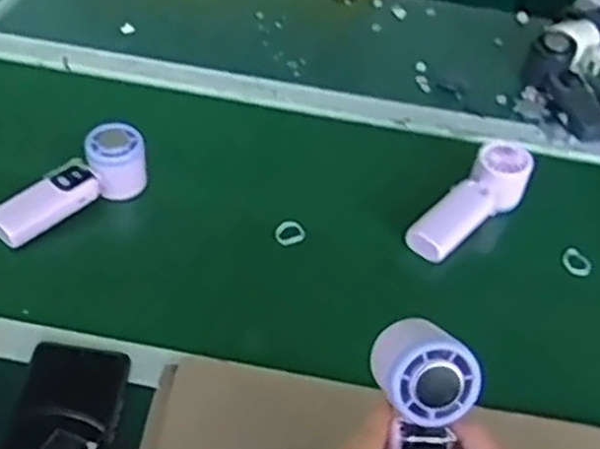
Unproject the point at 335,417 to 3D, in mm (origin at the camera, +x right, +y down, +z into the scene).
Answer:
(29, 159, 619)

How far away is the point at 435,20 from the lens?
1146mm

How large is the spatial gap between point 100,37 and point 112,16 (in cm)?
4.4

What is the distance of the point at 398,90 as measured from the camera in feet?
3.27

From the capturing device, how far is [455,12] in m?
1.18

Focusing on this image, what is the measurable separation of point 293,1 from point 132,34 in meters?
0.24

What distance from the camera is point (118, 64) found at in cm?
94.5

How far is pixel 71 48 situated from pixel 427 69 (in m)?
0.45

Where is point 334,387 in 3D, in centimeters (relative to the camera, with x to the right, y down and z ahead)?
(2.8, 13.5, 62.4)

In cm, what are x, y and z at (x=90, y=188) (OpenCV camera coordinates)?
(-20.2, -3.4, 73.0)

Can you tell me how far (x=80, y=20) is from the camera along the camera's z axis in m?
0.99

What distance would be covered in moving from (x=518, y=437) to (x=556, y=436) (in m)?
0.03

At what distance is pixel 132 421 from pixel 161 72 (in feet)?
1.68

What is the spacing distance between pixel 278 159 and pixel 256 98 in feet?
0.39

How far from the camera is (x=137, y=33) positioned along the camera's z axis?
3.282ft

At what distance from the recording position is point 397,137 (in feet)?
3.04

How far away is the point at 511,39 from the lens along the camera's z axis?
1.14m

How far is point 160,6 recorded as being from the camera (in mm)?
1051
